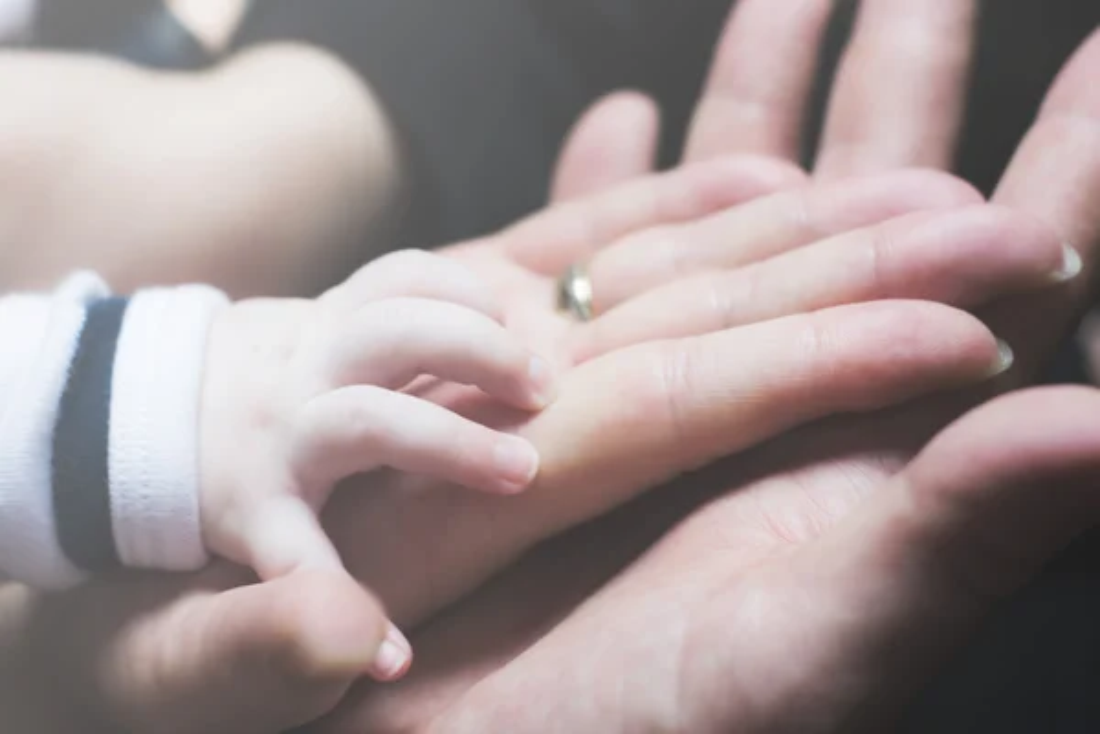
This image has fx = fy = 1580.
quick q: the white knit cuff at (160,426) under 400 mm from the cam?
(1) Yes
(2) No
1
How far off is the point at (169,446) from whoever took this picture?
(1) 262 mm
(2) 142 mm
1
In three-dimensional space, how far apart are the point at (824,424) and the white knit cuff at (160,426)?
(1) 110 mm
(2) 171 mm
1
